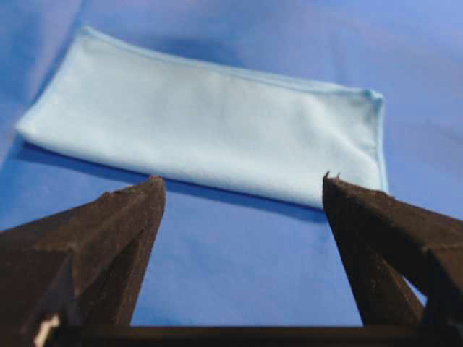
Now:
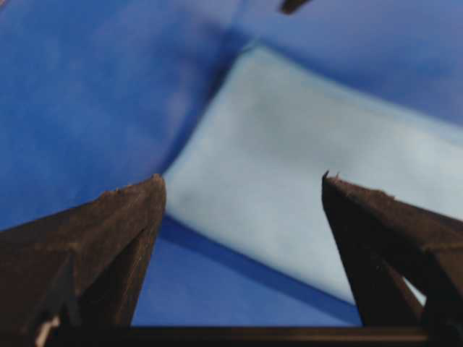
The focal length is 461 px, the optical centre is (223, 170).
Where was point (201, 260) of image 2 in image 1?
[58, 168]
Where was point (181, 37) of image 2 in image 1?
[34, 32]
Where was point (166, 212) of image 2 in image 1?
[29, 141]
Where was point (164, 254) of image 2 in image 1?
[29, 167]
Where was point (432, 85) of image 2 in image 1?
[226, 48]
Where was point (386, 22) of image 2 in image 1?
[193, 11]
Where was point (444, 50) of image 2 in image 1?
[235, 25]
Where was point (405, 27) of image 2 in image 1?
[207, 13]
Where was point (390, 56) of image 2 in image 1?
[195, 32]
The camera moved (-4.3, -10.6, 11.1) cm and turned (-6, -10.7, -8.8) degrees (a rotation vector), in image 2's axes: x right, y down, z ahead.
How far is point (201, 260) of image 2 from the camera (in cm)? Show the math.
Match in image 1: (58, 168)
Lens distortion: small
Without the rotation = (58, 168) rotated by (6, 10.7, 8.8) degrees = (155, 103)
Parallax in y = 103 - 260 = -157 px
Pixels from centre = 103 - 170 = -67 px
Depth = (focal length * move down - pixels from centre * move ahead) / parallax = (461 * (-10.6) - (-67) * 11.1) / (-157) = (-4886.6 - (-743.7)) / (-157) = -4142.9 / (-157) = 26.4 cm
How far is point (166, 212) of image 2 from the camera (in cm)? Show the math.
Match in image 1: (29, 141)
Lens distortion: small
Without the rotation = (29, 141) rotated by (6, 10.7, 8.8) degrees = (132, 73)
Parallax in y = 73 - 212 = -139 px
Pixels from centre = 73 - 170 = -97 px
Depth = (focal length * move down - pixels from centre * move ahead) / parallax = (461 * (-10.6) - (-97) * 11.1) / (-139) = (-4886.6 - (-1076.7)) / (-139) = -3809.9 / (-139) = 27.4 cm
